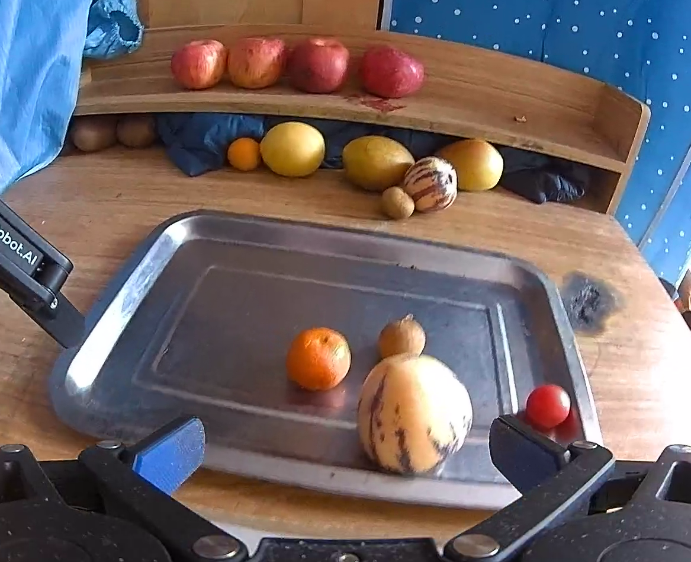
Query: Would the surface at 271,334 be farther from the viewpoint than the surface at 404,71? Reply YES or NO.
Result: NO
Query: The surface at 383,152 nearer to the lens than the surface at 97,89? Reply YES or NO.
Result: YES
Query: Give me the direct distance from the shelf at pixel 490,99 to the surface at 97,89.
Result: 48.3 cm
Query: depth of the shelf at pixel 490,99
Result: 47.9 cm
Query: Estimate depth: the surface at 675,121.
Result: 41.1 cm
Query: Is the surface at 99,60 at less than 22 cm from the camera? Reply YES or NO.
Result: NO
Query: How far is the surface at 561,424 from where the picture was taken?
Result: 21.8 cm
